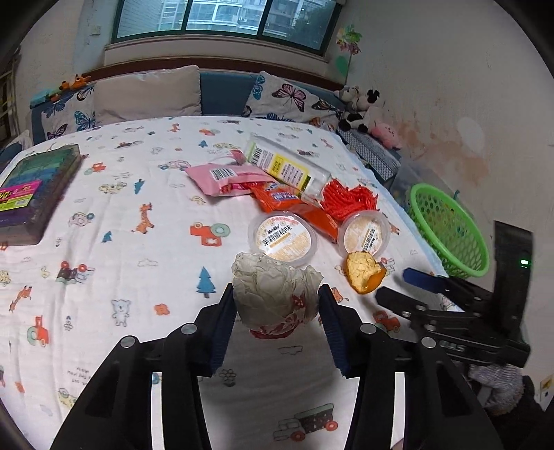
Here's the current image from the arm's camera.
<question>Is it the yellow label @ 287,166 or the crumpled white paper wad @ 273,297 that's farther from the camera?</question>
<answer>The yellow label</answer>
<question>Find the difference in distance from the camera, pixel 153,116 versus pixel 280,179.</question>
<answer>Approx. 482 mm</answer>
<question>Can you estimate how far the yellow label @ 287,166 is from the crumpled white paper wad @ 273,297?</question>
<answer>Approx. 229 mm</answer>
<question>Which object, pixel 295,105 or pixel 170,230, has more distance to the camera?</question>
<answer>Pixel 295,105</answer>
<question>In this image, which is closer: pixel 265,146 or pixel 432,108?</question>
<answer>Pixel 265,146</answer>
